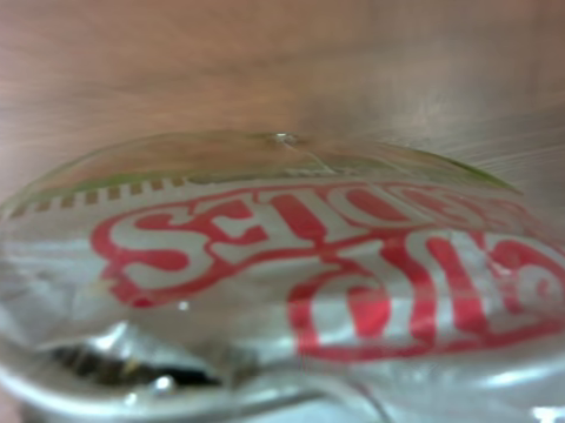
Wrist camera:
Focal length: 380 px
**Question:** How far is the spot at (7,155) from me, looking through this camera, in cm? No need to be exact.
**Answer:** approx. 19 cm

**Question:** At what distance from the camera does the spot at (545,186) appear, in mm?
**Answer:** approx. 260 mm

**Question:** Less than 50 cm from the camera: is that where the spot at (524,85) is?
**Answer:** yes

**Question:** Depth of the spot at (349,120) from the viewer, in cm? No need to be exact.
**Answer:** approx. 22 cm

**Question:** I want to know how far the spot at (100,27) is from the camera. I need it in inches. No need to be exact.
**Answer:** approx. 7 in

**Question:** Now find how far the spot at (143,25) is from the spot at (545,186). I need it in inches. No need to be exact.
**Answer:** approx. 11 in

